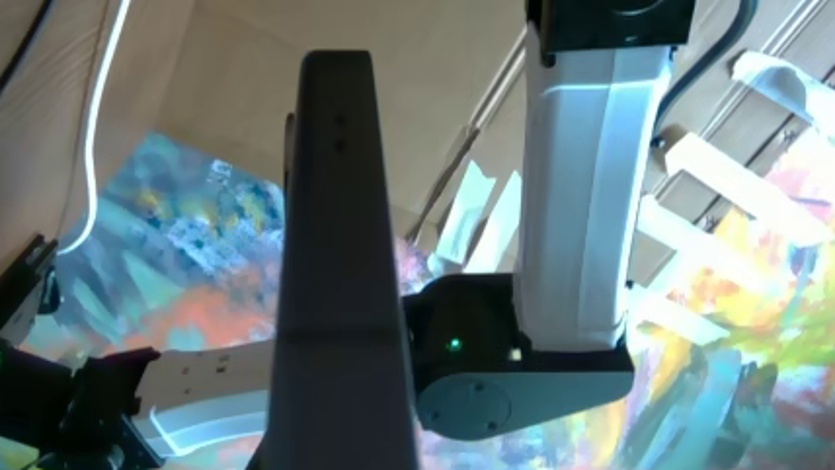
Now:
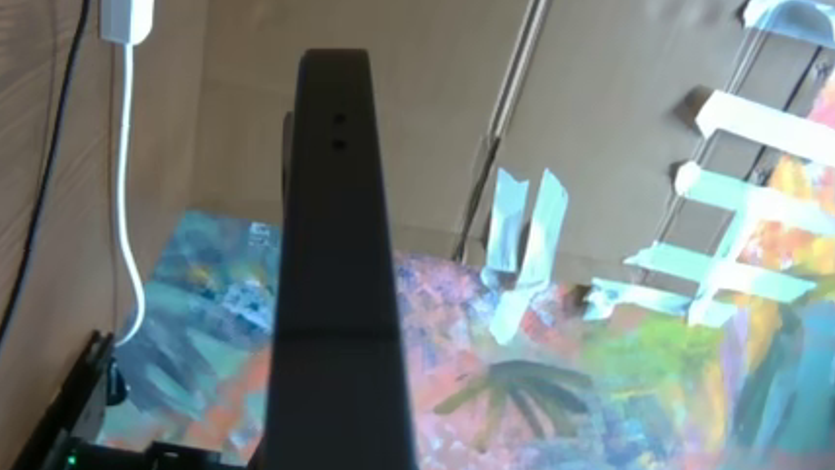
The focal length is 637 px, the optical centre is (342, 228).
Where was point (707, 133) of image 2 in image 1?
[671, 171]
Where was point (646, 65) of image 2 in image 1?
hidden
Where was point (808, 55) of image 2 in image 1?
[780, 119]
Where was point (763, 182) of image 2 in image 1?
[710, 229]
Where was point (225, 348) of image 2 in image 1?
[159, 279]
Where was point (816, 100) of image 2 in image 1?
[776, 163]
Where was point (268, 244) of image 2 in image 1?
[226, 185]
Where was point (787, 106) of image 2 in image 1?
[749, 162]
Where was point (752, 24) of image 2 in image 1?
[738, 77]
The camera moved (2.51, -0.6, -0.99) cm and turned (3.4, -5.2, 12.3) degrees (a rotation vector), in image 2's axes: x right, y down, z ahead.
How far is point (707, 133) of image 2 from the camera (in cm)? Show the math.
Same point in image 1: (671, 171)
Lens distortion: small
Corrected for the turn = (671, 171) rotated by (-3.4, 5.2, -12.3) degrees = (728, 129)
Parallax in x = 728 − 707 = 21 px
Pixels from centre = 728 − 342 = 386 px
Depth = (focal length × move right − pixels from centre × move ahead) ÷ parallax = (637 × 2.51 − 386 × (-0.99)) ÷ 21 = (1598.87 − (-382.14)) ÷ 21 = 1981.01 ÷ 21 = 94.3 cm
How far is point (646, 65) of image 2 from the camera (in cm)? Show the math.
Same point in image 1: hidden, so can't triangulate
Depth ≈ 90.0 cm
